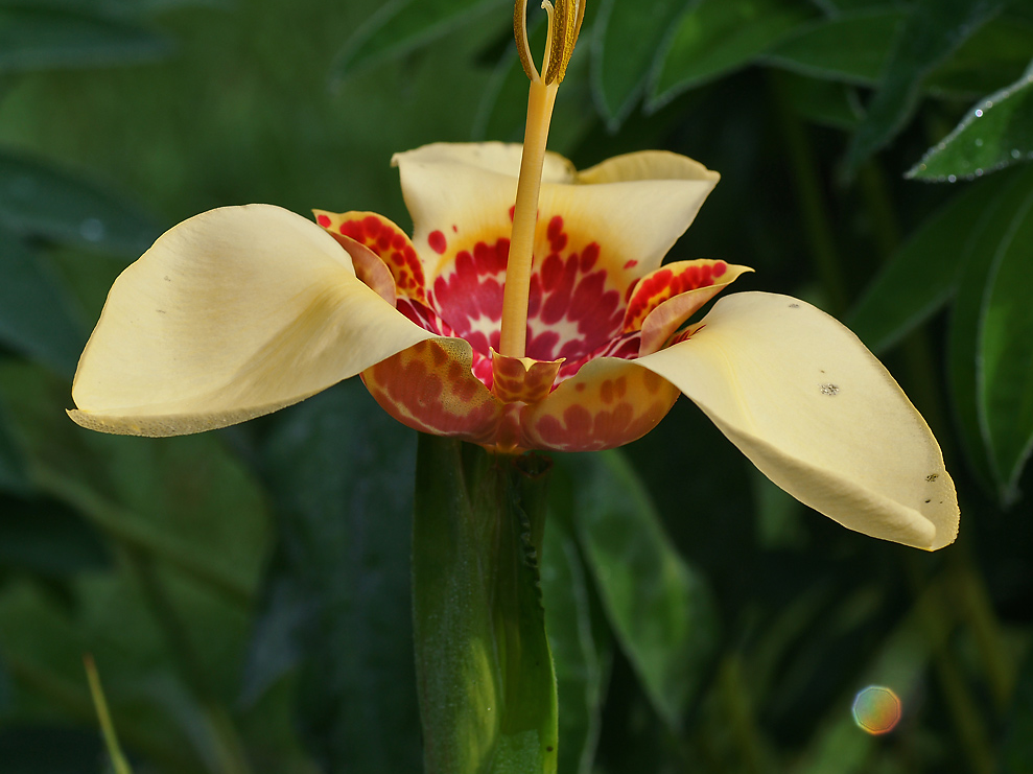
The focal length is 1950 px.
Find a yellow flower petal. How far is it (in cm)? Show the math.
Position in the image: (230, 325)
Endpoints: (76, 377), (364, 284)
Size in pixels = sqrt((364 - 76)^2 + (377 - 284)^2) = 303 px
Actual size ≈ 4.3 cm
Depth = focal length * actual size / size in pixels = 1950 * 4.3 / 303 = 27.7 cm
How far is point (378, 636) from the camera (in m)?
0.406
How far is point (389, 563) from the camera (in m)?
0.408
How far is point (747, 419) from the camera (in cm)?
26.6
